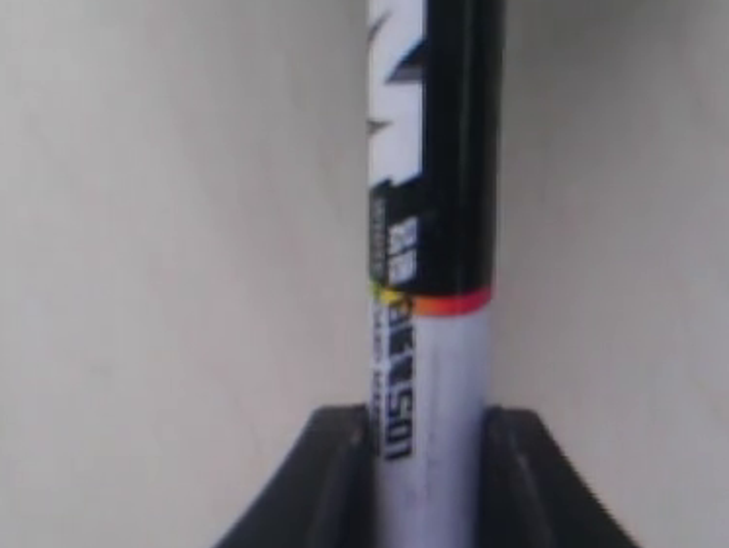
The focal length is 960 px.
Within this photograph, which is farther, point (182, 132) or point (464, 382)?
point (182, 132)

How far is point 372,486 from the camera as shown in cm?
10.7

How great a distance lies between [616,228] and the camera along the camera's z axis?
0.133 meters

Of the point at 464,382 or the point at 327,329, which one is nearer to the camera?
the point at 464,382

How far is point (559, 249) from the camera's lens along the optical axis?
0.134m

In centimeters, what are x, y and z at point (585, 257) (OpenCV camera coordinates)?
(3.1, -0.2, 13.4)

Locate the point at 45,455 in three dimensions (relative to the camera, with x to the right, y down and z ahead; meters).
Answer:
(-0.047, 0.027, 0.149)

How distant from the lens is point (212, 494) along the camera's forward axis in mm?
148

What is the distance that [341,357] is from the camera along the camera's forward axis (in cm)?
14.1

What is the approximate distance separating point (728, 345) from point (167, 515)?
0.285ft

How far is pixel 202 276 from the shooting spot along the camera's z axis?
5.50 inches

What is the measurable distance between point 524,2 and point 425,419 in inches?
2.29

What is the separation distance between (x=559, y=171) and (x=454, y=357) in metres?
0.041

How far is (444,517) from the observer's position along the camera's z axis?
0.353 feet

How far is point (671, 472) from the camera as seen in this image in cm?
14.2

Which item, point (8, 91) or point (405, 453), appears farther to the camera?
point (8, 91)

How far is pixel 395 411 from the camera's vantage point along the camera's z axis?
105mm

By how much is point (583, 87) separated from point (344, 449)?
2.34 inches

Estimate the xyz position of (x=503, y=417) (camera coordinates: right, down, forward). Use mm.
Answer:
(16, 17, 112)

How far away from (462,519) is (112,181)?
68mm

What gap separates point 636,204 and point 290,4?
0.179 feet
